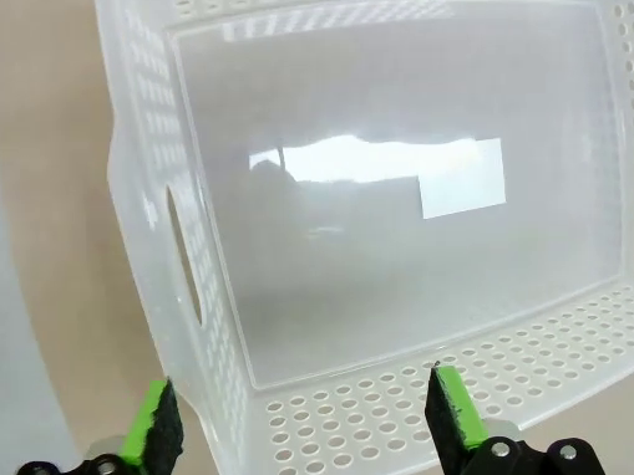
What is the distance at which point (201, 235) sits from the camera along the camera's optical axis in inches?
7.96

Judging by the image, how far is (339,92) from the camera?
215mm

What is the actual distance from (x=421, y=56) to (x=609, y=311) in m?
0.208

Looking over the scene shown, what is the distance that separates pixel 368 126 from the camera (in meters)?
0.223

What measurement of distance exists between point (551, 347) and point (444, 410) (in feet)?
0.515

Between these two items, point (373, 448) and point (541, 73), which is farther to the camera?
point (541, 73)

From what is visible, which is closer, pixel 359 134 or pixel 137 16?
pixel 137 16

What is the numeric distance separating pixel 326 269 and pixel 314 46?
11.2 cm

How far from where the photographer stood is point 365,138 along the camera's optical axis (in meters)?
0.224

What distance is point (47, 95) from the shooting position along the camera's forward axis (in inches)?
6.89

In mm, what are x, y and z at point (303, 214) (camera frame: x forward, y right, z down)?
(222, -7, -11)

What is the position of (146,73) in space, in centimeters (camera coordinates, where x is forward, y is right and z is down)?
(14.7, -6.0, -6.0)

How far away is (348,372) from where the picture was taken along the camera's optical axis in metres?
0.246

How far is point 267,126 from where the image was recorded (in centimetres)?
20.9

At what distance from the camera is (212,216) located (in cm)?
20.9

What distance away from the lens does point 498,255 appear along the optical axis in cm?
26.3

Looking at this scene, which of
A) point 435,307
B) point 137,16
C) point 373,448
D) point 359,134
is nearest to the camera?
point 137,16

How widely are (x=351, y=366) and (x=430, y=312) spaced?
0.055 meters

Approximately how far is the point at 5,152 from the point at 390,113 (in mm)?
191

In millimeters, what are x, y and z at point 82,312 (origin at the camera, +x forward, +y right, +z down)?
(201, -115, 37)

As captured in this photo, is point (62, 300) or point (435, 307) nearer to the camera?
point (62, 300)

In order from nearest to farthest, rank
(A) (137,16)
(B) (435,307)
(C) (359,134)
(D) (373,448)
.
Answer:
(A) (137,16), (D) (373,448), (C) (359,134), (B) (435,307)

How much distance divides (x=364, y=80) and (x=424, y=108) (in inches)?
1.44
